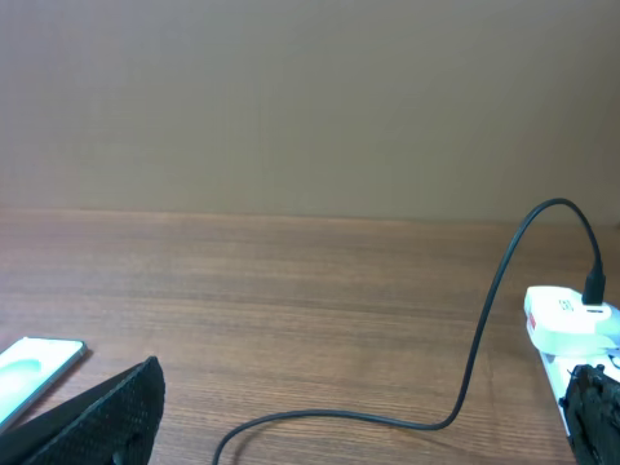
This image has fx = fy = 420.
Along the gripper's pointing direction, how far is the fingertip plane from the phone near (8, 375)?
The along-axis distance from the fingertips to the phone near (8, 375) works out to 0.193 m.
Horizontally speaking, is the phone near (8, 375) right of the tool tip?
No
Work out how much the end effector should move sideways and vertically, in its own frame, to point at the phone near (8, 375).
Aligning the claw with the phone near (8, 375) in the end effector's frame takes 0.301 m to the left and 0.183 m down.
